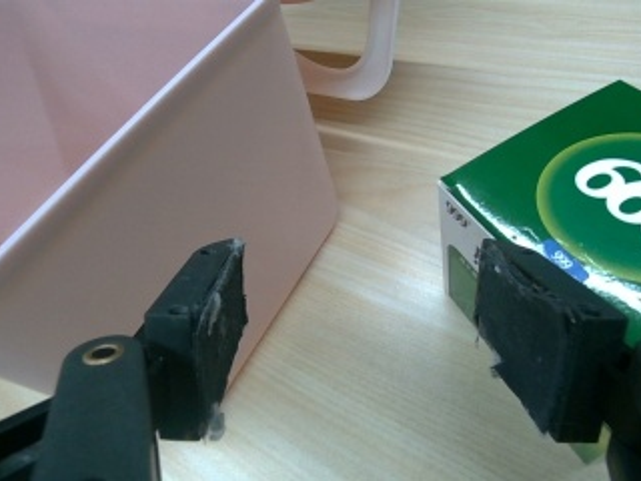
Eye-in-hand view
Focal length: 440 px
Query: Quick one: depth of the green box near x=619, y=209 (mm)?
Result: 121 mm
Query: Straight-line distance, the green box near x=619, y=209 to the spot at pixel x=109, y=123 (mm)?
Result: 303 mm
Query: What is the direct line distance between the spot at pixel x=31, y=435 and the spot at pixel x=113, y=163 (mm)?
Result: 71 mm
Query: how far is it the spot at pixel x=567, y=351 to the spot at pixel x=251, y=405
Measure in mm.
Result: 153 mm
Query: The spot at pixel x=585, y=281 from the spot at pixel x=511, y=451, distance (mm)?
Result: 82 mm
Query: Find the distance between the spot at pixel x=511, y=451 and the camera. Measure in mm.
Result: 159 mm
